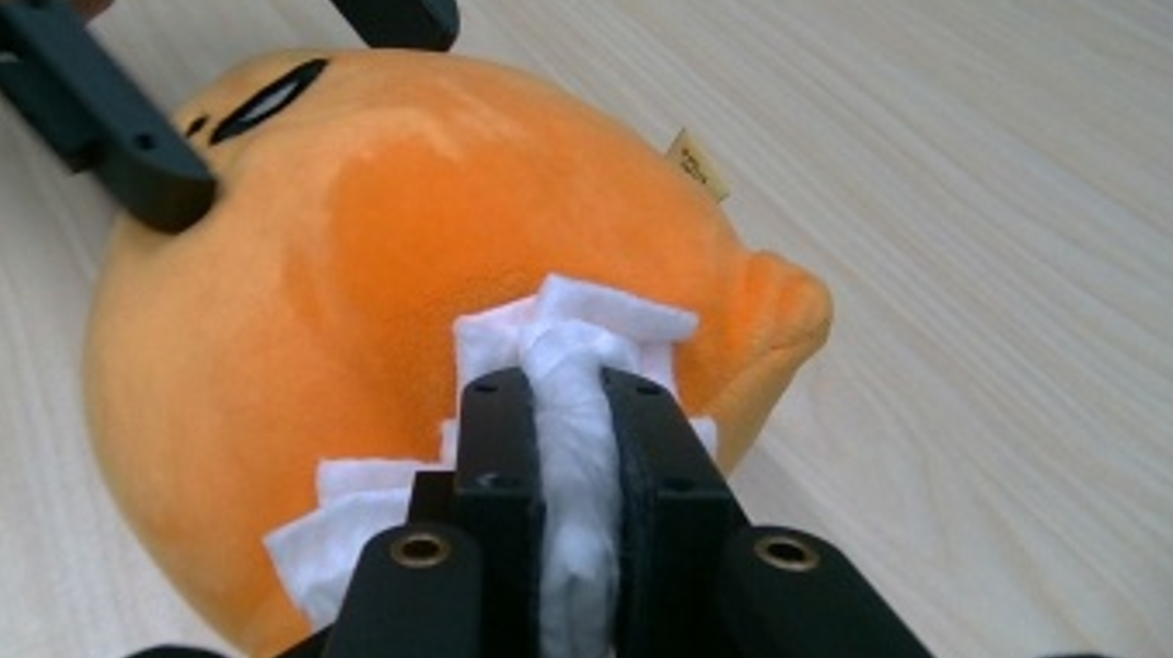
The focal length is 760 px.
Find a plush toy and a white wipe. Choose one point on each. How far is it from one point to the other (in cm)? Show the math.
Plush toy: at (430, 185), depth ≈ 12.8 cm
White wipe: at (583, 327), depth ≈ 10.6 cm
Offset in the image plane ≈ 3.4 cm
Depth offset = 12.8 - 10.6 = 2.2 cm
Total distance = sqrt(offset in the image plane^2 + depth offset^2) = sqrt(3.4^2 + 2.2^2) = 4.0 cm
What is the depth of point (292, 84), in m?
0.144
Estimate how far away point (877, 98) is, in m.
0.296
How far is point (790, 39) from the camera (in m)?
0.317
